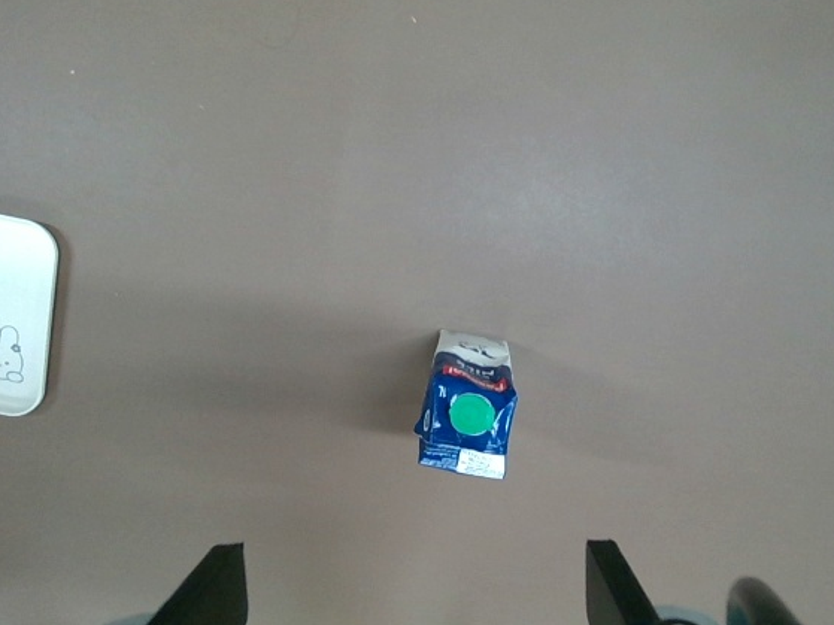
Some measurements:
Q: Work out how far the round green cap is from the camera's viewpoint.
(1) 442mm
(2) 276mm
(3) 173mm
A: (1)
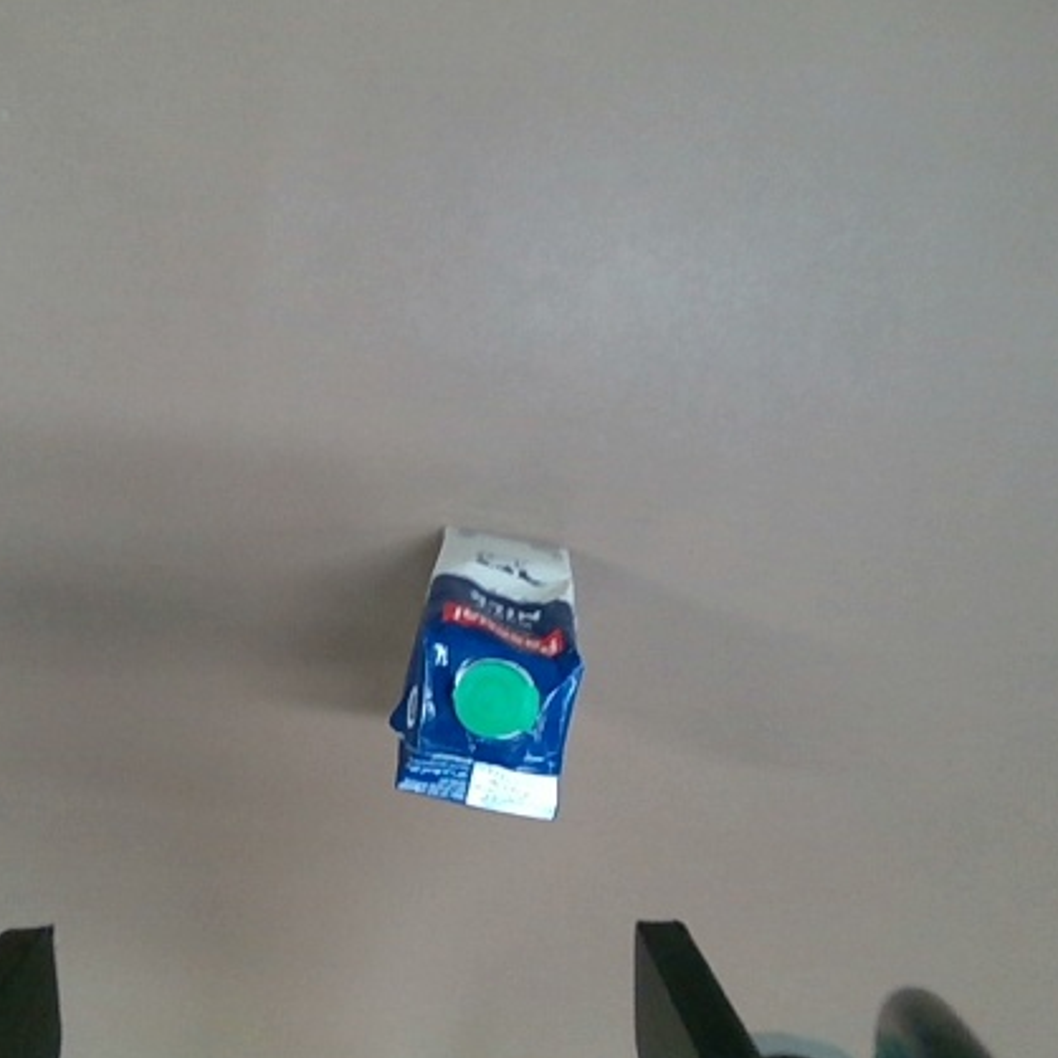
Q: Work out how far the round green cap is from the camera's viewpoint.
(1) 107mm
(2) 207mm
(3) 55mm
(4) 400mm
A: (4)
